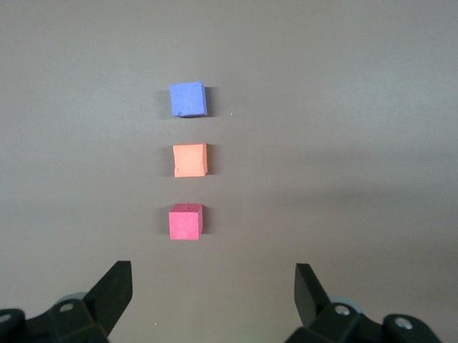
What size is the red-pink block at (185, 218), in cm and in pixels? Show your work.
True span ≈ 7.6 cm
Opposite edges: (185, 204), (185, 239)
Apparent span = 239 − 204 = 35 px
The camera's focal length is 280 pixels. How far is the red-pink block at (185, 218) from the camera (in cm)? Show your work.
Distance from the camera = focal length × true span ÷ apparent span = 280 × 7.6 ÷ 35 = 60.8 cm
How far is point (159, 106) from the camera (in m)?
0.579
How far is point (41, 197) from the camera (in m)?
0.618
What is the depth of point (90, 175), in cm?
60.7
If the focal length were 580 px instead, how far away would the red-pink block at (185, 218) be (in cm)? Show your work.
Distance from the camera = focal length × true span ÷ apparent span = 580 × 7.6 ÷ 35 = 125.9 cm
